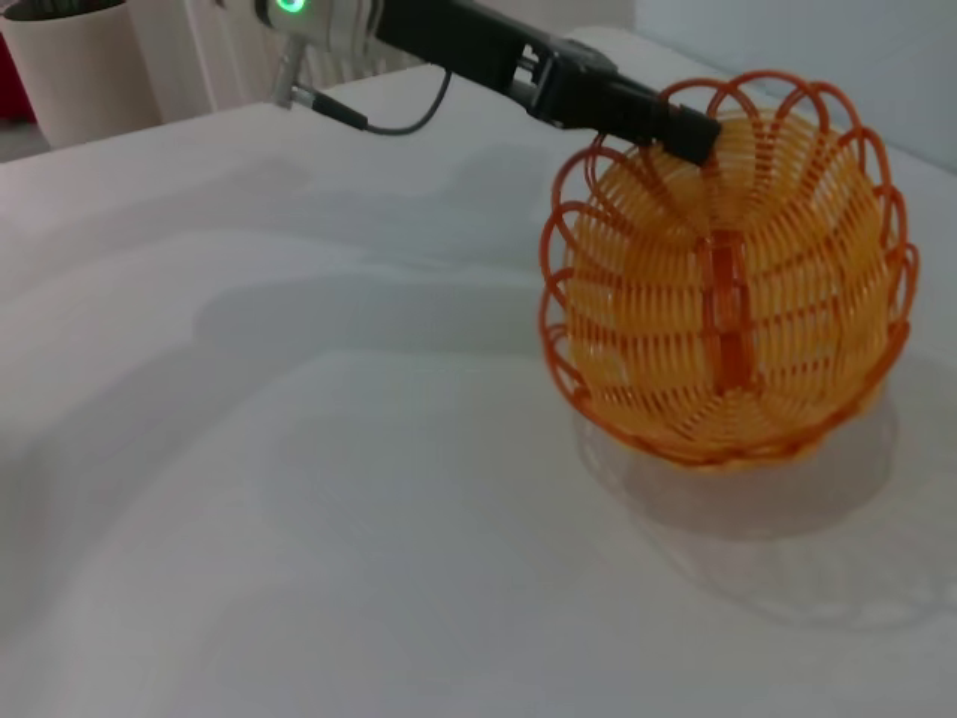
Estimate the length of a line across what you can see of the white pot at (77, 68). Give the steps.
True span ≈ 21.0 cm
Edges: (23, 82), (139, 47)
Span in the image = √((139 - 23)² + (82 - 47)²) = 121 px
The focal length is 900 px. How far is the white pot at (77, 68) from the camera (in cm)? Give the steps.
Distance from the camera = focal length × true span / span in the image = 900 × 21.0 / 121 = 156.2 cm
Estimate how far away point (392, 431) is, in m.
0.381
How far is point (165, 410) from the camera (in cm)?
40.8
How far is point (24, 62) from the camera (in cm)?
155.1
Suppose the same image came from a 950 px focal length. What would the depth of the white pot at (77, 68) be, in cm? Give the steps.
Distance from the camera = focal length × true span / span in the image = 950 × 21.0 / 121 = 164.9 cm
